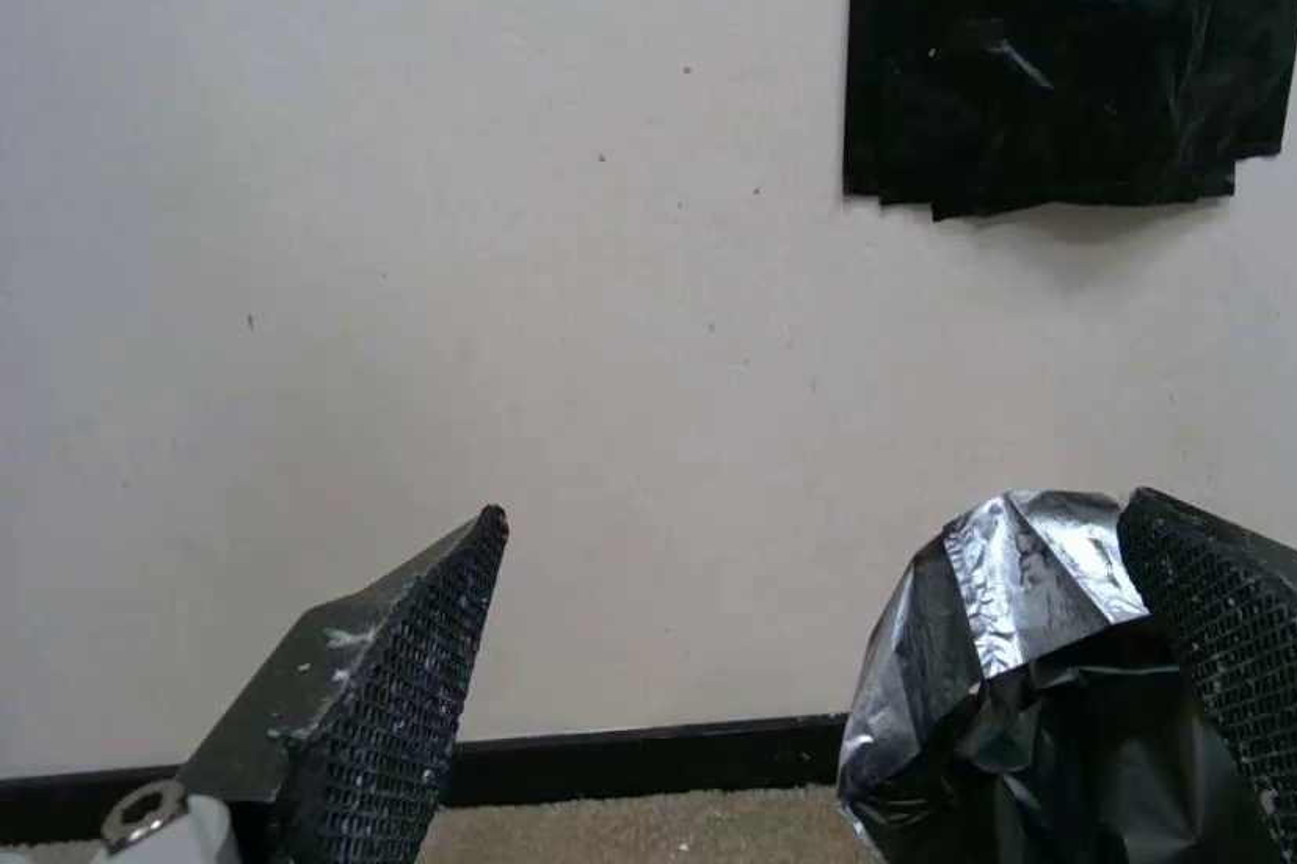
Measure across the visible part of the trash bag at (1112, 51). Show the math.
Real size: about 30.4 cm
Edges: (849, 51), (1294, 51)
Apparent size = 1294 - 849 = 445 px
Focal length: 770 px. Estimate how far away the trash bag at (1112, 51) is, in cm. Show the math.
Depth = focal length * real size / apparent size = 770 * 30.4 / 445 = 52.6 cm
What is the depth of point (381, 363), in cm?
56.7
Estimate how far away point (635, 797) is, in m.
0.699
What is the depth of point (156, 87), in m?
0.499
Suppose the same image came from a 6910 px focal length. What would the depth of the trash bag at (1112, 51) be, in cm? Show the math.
Depth = focal length * real size / apparent size = 6910 * 30.4 / 445 = 472.1 cm
